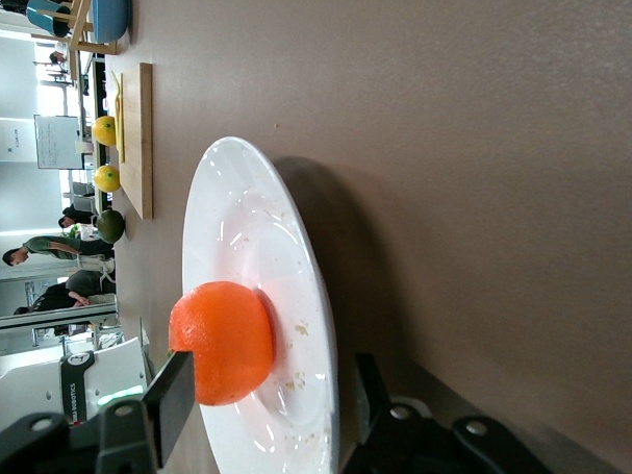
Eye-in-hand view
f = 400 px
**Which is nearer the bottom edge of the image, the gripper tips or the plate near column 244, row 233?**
The gripper tips

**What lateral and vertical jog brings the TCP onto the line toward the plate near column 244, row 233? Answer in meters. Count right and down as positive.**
[-0.027, -0.041]

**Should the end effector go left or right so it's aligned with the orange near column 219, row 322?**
left

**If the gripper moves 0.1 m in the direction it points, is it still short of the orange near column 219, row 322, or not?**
No

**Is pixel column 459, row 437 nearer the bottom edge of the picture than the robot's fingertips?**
Yes

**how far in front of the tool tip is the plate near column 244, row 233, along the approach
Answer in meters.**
0.114

